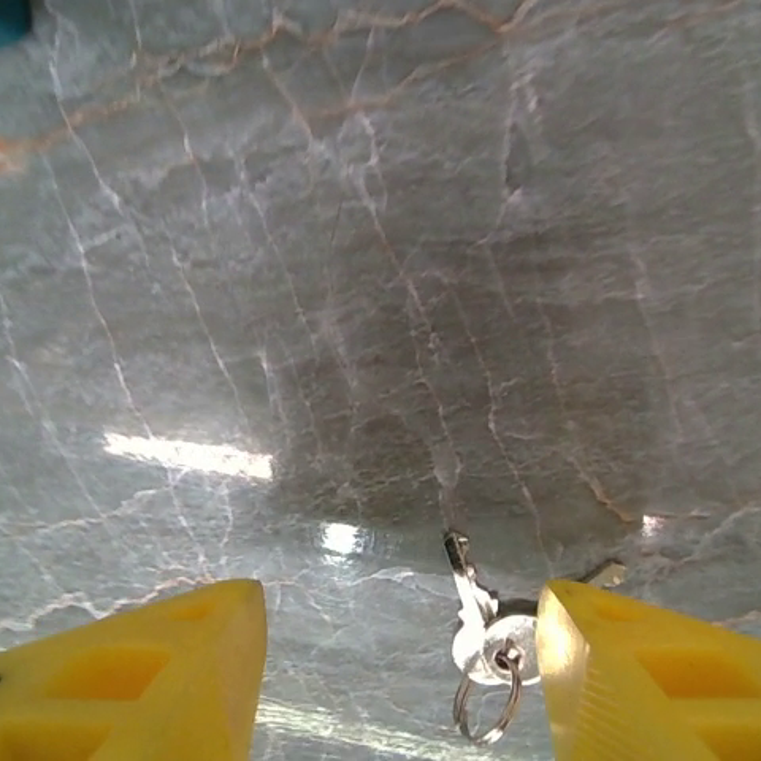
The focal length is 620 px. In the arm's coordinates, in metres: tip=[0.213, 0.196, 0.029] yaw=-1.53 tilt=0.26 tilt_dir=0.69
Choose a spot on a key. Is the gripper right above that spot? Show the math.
Key: at (474, 611)
Where the gripper would land: (417, 550)
Gap right in the picture ≈ 0.010 m
Gap up in the picture ≈ -0.011 m
Picture right, in the arm's axes = (cos(yaw), sin(yaw)) = (cos(-1.53), sin(-1.53)) = (0.041, -0.999)
Picture up, in the arm's axes = (-sin(yaw), cos(yaw)) = (0.999, 0.041)
Move = gap right × picture right + gap up × picture up = 0.010 × (0.041, -0.999) + (-0.011) × (0.999, 0.041) = (-0.011, -0.010) m
Target = tip + move = (0.213, 0.196) + (-0.011, -0.010) = (0.202, 0.186) m
Distance to move = √((-0.011)² + (-0.010)²) = 0.015 m
Lined up (within 0.02 m)? 0.015 < 0.02, so yes
